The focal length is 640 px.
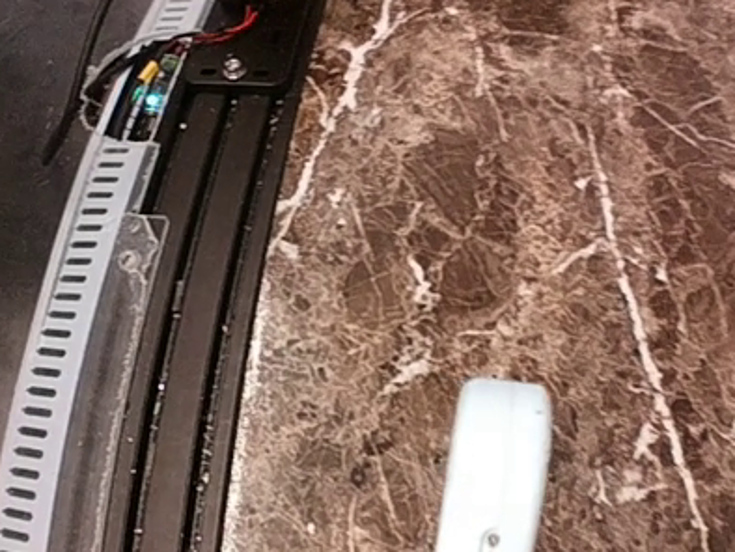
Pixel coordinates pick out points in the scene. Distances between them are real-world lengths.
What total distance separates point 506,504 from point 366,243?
277mm

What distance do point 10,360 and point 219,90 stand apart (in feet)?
0.674

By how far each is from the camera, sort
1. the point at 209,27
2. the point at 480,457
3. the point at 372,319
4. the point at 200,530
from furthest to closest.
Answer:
the point at 209,27
the point at 372,319
the point at 200,530
the point at 480,457

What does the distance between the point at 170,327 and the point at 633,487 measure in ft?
0.819

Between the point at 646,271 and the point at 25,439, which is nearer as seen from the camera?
the point at 25,439

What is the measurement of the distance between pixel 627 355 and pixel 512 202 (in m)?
0.107

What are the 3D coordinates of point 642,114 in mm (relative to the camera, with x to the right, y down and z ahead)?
(178, -108, 383)

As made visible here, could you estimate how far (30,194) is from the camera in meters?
0.360

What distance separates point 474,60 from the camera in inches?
15.87

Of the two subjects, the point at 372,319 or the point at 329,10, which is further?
the point at 329,10

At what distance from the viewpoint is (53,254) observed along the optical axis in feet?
1.119

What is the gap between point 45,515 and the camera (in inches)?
10.88

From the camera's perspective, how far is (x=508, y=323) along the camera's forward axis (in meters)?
0.319

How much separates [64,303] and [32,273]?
0.032 m

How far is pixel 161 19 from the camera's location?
42.7 cm

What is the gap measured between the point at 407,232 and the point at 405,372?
79 millimetres

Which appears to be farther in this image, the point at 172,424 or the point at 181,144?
the point at 181,144

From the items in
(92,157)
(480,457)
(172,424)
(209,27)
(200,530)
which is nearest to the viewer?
(480,457)

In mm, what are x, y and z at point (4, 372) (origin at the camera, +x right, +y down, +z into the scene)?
(-200, 48, 310)

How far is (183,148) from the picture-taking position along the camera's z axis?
371 millimetres

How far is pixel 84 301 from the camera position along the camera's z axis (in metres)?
0.328

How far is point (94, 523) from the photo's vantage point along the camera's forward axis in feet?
0.903

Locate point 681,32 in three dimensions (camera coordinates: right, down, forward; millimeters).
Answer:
(234, -191, 424)
